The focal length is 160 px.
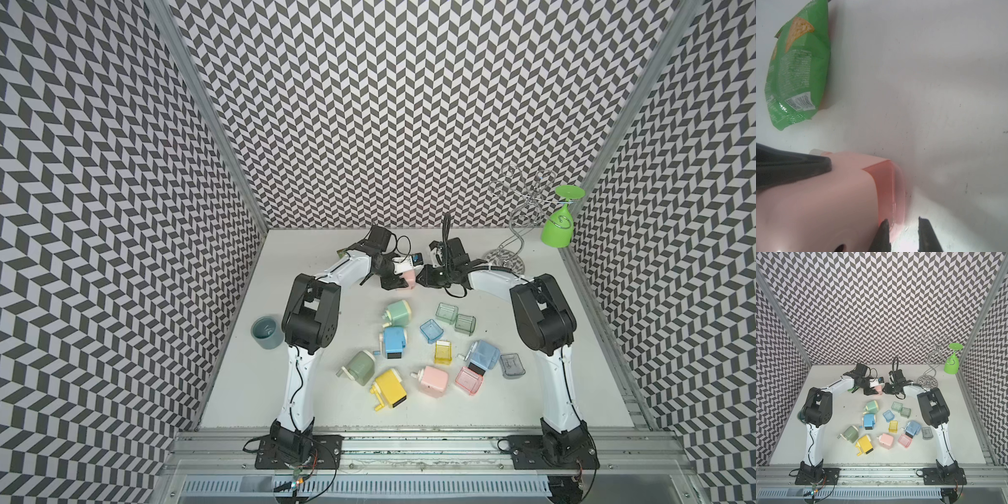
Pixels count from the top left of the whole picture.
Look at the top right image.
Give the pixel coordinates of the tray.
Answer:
[889, 191]

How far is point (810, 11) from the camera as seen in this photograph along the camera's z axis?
0.195 metres

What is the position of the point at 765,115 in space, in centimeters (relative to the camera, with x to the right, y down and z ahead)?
(-23.2, -1.7, 34.1)

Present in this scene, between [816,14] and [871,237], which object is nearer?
[871,237]

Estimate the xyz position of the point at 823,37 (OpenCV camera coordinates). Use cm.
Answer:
(-6.6, -9.4, 19.4)

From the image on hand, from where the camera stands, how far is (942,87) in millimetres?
120

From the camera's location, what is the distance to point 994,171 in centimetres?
9.3

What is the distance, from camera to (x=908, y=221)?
0.121 metres

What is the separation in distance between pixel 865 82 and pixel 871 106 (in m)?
0.026

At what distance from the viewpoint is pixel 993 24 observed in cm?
10.4

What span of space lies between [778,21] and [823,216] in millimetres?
410

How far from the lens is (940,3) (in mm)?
130

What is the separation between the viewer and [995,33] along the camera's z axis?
0.103m

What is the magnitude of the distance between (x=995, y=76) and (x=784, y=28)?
24.3 centimetres

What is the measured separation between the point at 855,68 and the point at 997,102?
0.138 meters

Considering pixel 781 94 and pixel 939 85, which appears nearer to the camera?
pixel 939 85

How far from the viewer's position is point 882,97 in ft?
0.506

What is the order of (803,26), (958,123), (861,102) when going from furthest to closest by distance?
(803,26)
(861,102)
(958,123)
